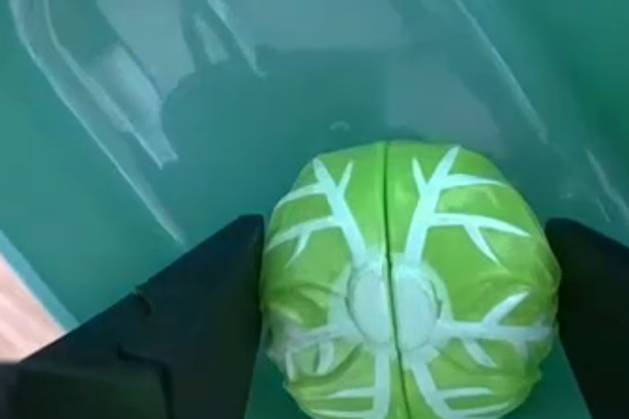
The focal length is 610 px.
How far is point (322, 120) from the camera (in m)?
0.121
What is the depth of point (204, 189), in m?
0.121
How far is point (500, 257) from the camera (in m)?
0.089
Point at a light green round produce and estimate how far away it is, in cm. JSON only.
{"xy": [409, 264], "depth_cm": 8.8}
